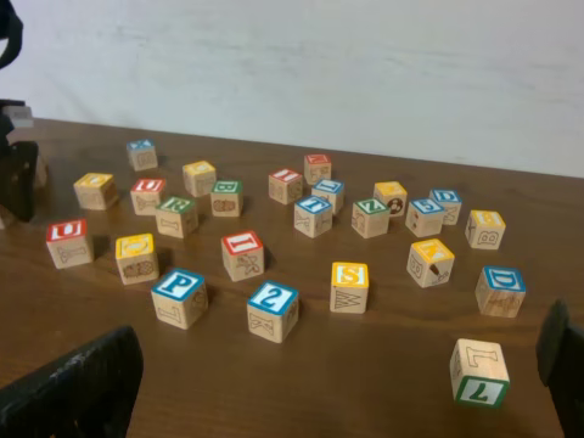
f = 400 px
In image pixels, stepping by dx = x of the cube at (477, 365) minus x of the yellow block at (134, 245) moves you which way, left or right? Right.
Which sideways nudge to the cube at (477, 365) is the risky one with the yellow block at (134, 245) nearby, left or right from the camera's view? Left.
